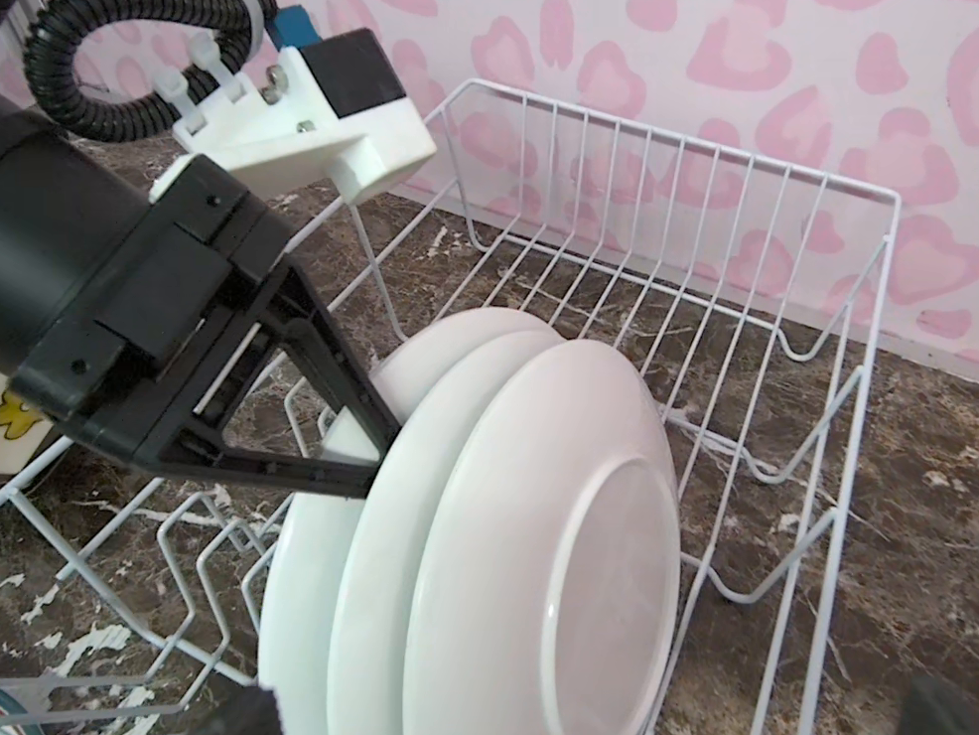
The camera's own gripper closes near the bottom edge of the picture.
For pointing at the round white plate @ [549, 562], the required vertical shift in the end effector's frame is down.
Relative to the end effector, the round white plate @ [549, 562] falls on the left.
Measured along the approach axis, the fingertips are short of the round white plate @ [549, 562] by 4.3 inches.
